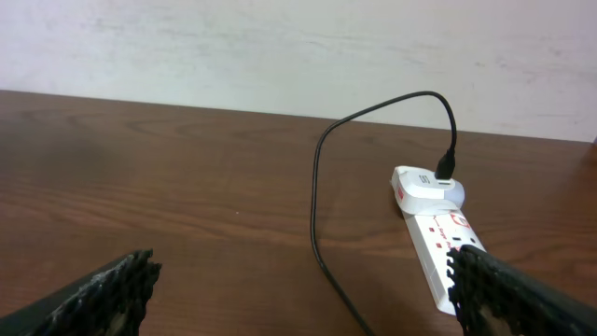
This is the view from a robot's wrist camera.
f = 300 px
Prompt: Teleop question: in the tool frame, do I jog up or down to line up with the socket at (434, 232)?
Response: down

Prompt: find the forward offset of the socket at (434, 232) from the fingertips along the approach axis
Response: 17.9 centimetres

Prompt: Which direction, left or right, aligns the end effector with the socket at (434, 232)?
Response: right

